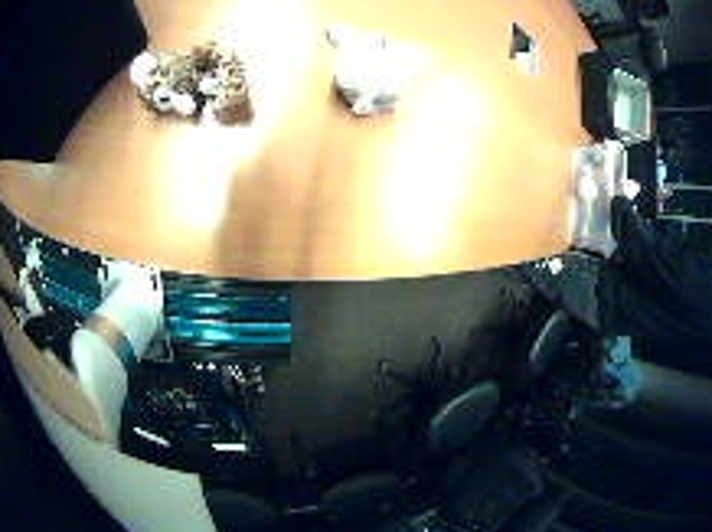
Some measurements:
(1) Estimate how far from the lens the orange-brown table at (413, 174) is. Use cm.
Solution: 42.9 centimeters
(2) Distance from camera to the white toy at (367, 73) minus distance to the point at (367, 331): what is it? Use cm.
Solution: -117.3 centimeters
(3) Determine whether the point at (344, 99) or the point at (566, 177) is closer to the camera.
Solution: the point at (344, 99)
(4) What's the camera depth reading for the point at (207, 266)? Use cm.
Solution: 36.2 centimeters
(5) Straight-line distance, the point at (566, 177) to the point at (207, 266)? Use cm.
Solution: 110.6 centimeters
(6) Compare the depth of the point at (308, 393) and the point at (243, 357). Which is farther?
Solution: the point at (308, 393)
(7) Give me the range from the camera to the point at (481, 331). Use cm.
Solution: 186.5 centimeters
